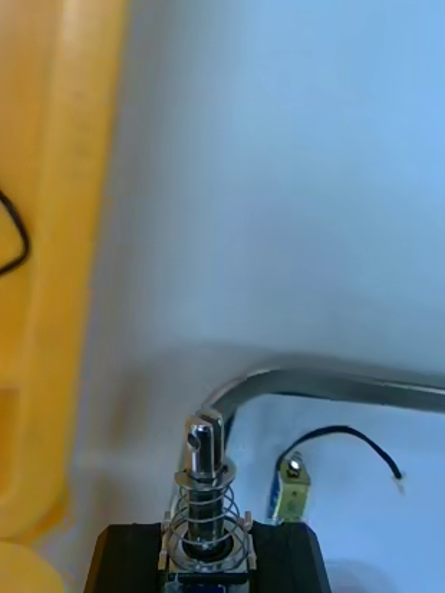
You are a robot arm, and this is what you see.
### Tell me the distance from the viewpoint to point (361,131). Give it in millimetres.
226 millimetres

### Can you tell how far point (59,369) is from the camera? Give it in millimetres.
169 millimetres

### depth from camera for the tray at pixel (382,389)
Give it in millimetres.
250 millimetres

